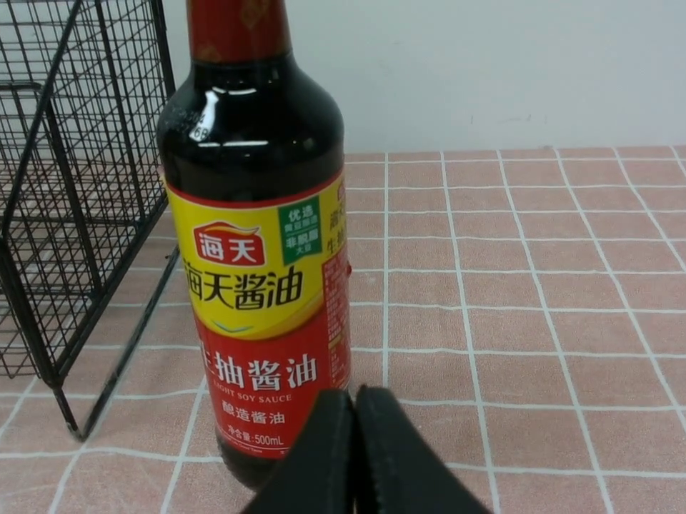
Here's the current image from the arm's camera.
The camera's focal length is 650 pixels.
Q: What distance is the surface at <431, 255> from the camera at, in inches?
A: 19.6 inches
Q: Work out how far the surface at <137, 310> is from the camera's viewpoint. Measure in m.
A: 0.456 meters
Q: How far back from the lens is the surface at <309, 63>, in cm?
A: 59.9 centimeters
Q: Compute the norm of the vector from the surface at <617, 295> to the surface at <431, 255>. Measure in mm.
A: 132 millimeters
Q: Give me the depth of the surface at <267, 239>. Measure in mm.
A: 227 millimeters
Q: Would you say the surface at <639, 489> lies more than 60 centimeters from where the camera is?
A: no
